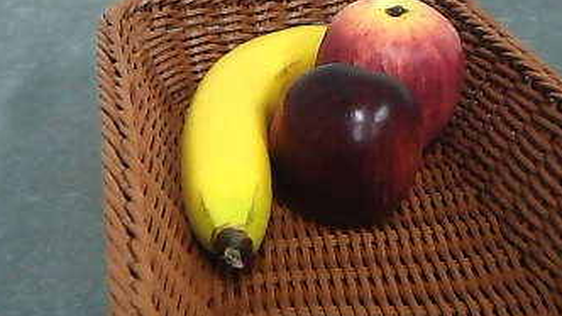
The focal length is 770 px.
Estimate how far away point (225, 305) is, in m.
0.287
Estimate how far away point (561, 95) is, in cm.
31.4
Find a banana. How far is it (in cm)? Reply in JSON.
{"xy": [231, 146], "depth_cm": 30.9}
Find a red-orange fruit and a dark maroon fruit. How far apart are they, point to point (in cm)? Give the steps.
Red-orange fruit: pixel (400, 49), depth ≈ 33.6 cm
Dark maroon fruit: pixel (347, 142), depth ≈ 29.6 cm
Gap in the image plane ≈ 5.2 cm
Depth gap = 33.6 − 29.6 = 4.0 cm
Straight-line distance = √(gap in the image plane² + depth gap²) = √(5.2² + 4.0²) = 6.6 cm
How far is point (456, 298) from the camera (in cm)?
29.0
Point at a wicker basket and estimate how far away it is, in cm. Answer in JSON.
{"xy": [535, 256], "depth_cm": 30.1}
